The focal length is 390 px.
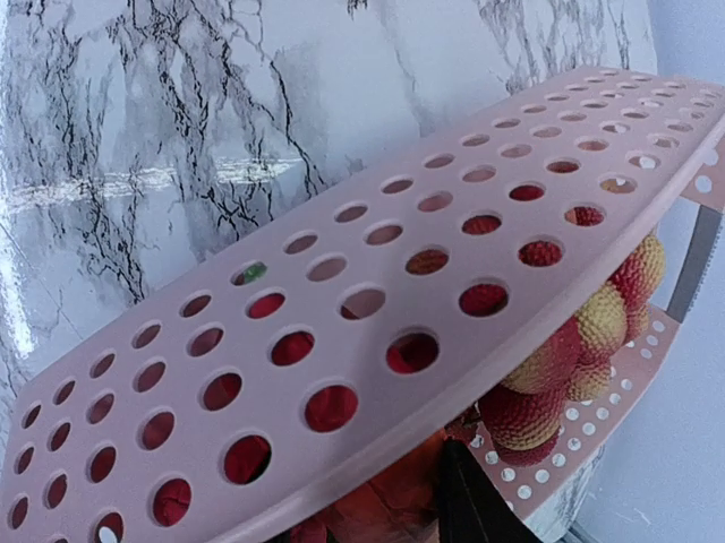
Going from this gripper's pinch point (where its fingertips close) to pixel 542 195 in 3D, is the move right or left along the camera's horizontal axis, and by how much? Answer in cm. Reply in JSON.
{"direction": "right", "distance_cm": 4.3}

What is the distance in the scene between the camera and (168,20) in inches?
5.01

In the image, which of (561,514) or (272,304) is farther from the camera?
(561,514)

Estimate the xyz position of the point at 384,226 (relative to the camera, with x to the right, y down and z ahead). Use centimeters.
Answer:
(0.8, -1.0, 9.7)

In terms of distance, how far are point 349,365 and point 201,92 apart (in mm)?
133

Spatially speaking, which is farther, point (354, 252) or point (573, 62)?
point (573, 62)

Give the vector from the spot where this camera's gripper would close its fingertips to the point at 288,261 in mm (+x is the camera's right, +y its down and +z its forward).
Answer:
(-18, -53, 5)

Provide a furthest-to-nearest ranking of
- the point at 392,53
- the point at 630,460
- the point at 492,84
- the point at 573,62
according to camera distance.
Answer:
the point at 630,460 → the point at 573,62 → the point at 492,84 → the point at 392,53

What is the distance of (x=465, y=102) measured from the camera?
189 mm

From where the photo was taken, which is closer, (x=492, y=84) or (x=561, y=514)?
(x=492, y=84)

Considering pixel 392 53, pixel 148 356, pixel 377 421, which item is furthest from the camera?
pixel 392 53

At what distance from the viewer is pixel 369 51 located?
0.164 m

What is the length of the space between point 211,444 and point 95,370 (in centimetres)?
6.1

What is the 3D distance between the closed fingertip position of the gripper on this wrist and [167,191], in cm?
12.5

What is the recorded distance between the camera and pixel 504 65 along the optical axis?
194 millimetres

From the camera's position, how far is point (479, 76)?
0.621 feet

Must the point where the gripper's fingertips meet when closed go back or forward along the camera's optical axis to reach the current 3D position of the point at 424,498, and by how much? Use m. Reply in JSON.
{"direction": "back", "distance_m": 0.017}

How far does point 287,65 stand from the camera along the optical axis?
0.497 ft

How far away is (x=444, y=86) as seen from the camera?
0.183 meters

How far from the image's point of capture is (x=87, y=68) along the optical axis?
119 millimetres

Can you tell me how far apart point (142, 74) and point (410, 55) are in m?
0.125

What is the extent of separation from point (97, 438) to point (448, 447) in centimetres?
8.2

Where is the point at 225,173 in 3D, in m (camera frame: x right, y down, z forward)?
(-0.053, -0.039, 0.153)

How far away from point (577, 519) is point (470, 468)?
56.2cm

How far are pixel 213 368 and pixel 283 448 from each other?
1.11 inches

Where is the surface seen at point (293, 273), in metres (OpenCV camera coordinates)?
(-0.014, 0.001, 0.093)

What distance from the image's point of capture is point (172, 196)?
147 millimetres
